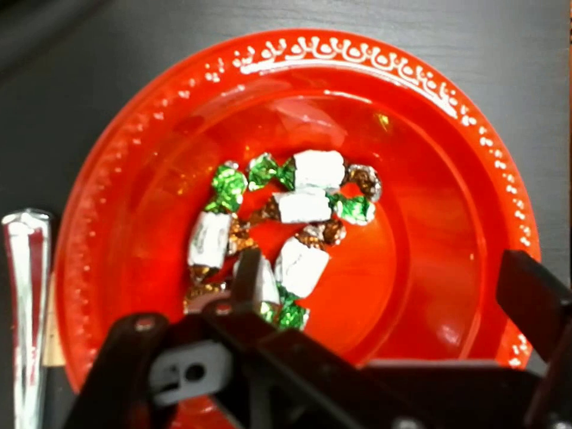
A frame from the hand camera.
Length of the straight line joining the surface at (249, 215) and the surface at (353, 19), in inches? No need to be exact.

4

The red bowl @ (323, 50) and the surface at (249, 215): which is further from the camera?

surface at (249, 215)

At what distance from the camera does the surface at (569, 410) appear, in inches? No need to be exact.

3

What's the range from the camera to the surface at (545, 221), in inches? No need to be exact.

9

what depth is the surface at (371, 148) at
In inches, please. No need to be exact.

7

